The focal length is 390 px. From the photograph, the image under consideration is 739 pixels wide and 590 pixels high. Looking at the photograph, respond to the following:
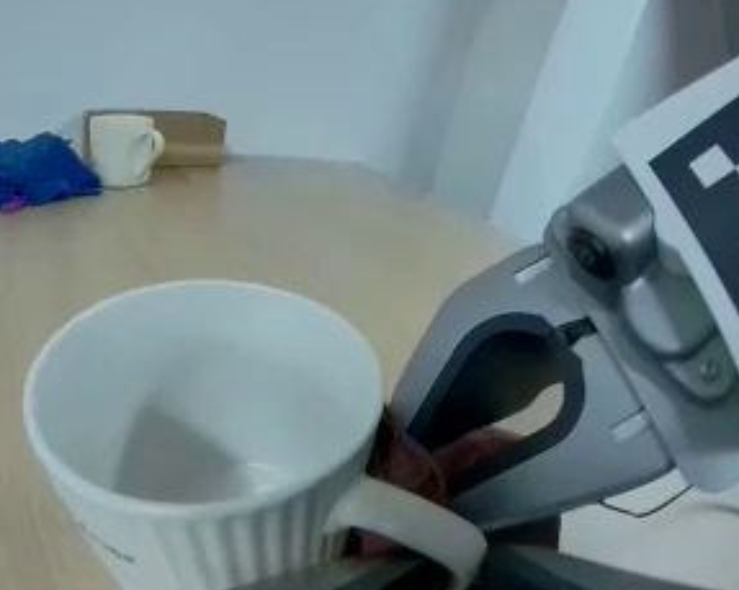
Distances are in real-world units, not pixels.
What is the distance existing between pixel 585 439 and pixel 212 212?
1.584 ft

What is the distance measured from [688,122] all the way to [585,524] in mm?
191

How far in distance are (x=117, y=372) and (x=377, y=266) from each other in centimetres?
31.5

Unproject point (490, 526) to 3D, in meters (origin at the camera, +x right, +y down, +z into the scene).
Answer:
(0.039, 0.078, 0.112)

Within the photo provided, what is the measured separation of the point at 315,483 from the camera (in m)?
0.091

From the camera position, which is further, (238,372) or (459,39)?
(459,39)

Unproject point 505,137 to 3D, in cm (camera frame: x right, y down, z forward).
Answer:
(40.7, -49.8, 112.8)

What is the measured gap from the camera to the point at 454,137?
1.210 meters

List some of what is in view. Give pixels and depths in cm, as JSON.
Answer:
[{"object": "small white cup", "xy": [127, 150], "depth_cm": 49.9}, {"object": "cloth", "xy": [454, 449], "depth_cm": 14.9}, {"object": "mug", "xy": [202, 426], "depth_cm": 14.5}, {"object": "wooden block", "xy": [186, 137], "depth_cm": 64.5}]

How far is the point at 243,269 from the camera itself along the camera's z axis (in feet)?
1.165

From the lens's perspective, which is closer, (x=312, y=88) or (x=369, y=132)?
(x=312, y=88)

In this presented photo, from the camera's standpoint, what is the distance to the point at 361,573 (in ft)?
0.261

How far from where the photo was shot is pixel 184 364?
0.462 ft

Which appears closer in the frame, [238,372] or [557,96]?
[238,372]

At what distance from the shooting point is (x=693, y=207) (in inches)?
2.92

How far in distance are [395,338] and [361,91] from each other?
86.0 centimetres

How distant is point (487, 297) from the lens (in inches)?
5.62

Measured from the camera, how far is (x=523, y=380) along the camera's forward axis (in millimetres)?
153
